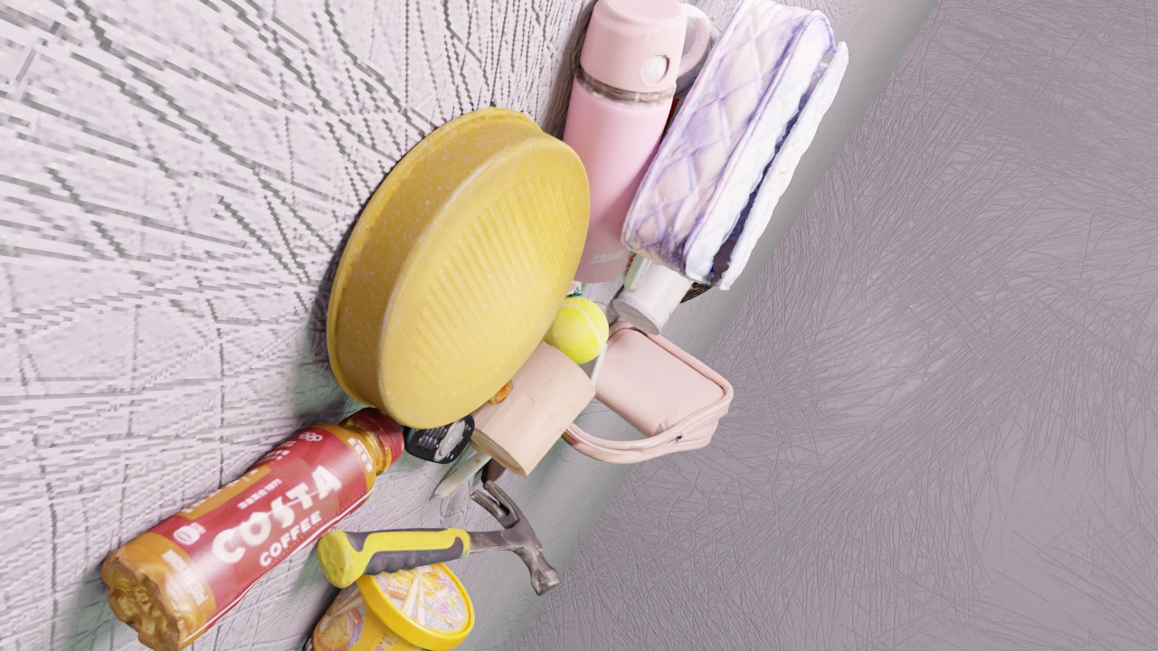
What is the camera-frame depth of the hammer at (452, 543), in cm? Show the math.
Edge pixels: (317, 562), (554, 569)
Real size parallel to the image plane ≈ 21.7 cm
Size in the image = √((554 - 317)² + (569 - 562)²) = 237 px
Focal length ≈ 830 px
Distance from the camera = focal length · real size / size in the image = 830 · 21.7 / 237 = 76.0 cm
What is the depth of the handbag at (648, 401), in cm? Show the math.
Edge pixels: (597, 377), (716, 430)
Real size parallel to the image plane ≈ 16.2 cm
Size in the image = √((716 - 597)² + (430 - 377)²) = 130 px
Distance from the camera = focal length · real size / size in the image = 830 · 16.2 / 130 = 103.4 cm
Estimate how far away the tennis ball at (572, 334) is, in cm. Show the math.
Edge pixels: (596, 304), (566, 356)
Real size parallel to the image plane ≈ 5.8 cm
Size in the image = √((596 - 566)² + (356 - 304)²) = 60 px
Distance from the camera = focal length · real size / size in the image = 830 · 5.8 / 60 = 80.2 cm
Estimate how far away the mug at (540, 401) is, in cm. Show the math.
Edge pixels: (570, 359), (489, 456)
Real size parallel to the image plane ≈ 12.2 cm
Size in the image = √((570 - 489)² + (456 - 359)²) = 126 px
Distance from the camera = focal length · real size / size in the image = 830 · 12.2 / 126 = 80.4 cm
